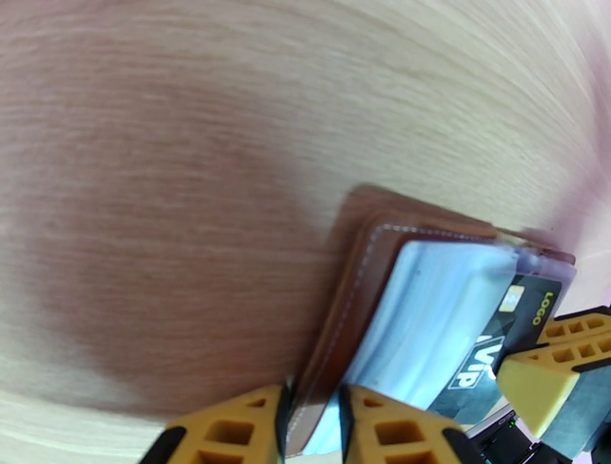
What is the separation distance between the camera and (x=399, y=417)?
0.226ft

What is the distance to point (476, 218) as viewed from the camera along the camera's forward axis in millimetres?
89

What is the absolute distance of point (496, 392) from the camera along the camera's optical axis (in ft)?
0.406

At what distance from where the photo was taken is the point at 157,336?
65mm

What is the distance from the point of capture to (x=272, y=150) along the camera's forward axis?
0.057 m

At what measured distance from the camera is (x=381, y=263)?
0.075m

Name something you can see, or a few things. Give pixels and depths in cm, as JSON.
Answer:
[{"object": "dark card", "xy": [513, 320], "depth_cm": 10.4}, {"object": "pale grey-blue card", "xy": [428, 305], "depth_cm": 8.8}]

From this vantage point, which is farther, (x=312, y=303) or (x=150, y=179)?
(x=312, y=303)

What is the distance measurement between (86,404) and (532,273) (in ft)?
0.517

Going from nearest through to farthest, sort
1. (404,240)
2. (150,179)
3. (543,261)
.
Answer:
(150,179), (404,240), (543,261)

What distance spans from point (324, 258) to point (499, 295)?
0.071 m

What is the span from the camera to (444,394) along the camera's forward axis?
0.384 ft

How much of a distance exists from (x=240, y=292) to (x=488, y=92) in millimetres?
82

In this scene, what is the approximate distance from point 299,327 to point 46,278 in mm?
63

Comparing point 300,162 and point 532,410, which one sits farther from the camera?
point 532,410

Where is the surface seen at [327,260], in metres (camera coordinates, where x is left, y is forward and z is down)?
(-0.004, 0.073, 0.005)

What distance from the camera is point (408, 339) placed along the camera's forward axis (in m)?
0.091

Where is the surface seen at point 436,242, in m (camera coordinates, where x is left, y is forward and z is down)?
(-0.033, 0.078, 0.001)
